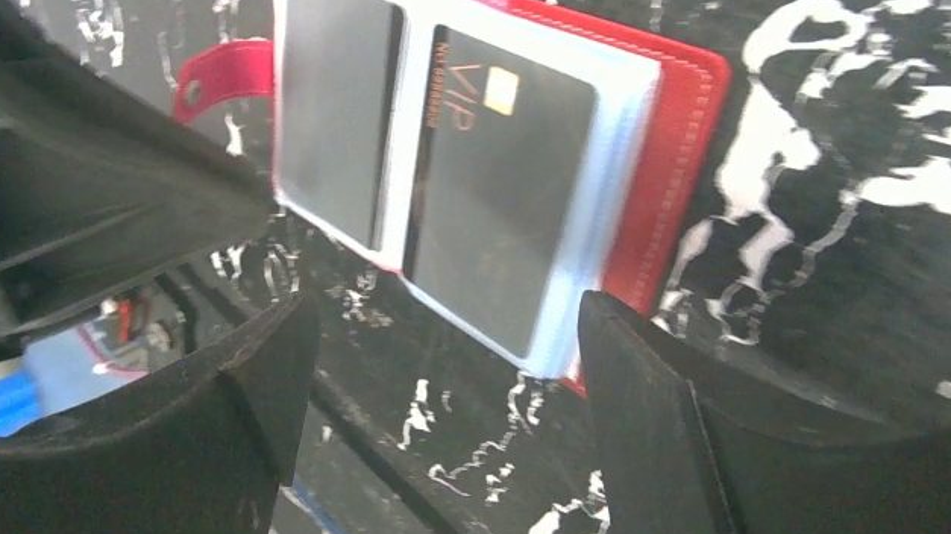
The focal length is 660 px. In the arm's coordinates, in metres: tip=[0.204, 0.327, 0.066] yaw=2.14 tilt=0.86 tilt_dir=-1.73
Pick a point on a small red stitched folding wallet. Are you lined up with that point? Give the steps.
Small red stitched folding wallet: at (496, 122)
Where the gripper would land if lowered vertically: (545, 251)
Offset right in the picture ≈ -0.017 m
Offset up in the picture ≈ 0.033 m
Picture right, in the arm's axes = (cos(yaw), sin(yaw)) = (cos(2.14), sin(2.14)) = (-0.539, 0.842)
Picture up, in the arm's axes = (-sin(yaw), cos(yaw)) = (-0.842, -0.539)
Move = offset right × picture right + offset up × picture up = -0.017 × (-0.539, 0.842) + 0.033 × (-0.842, -0.539) = (-0.019, -0.032) m
Target = tip + move = (0.204, 0.327) + (-0.019, -0.032) = (0.185, 0.295) m
Distance to move = √((-0.019)² + (-0.032)²) = 0.037 m
Lined up (within 0.02 m)? 0.037 ≥ 0.02, so no
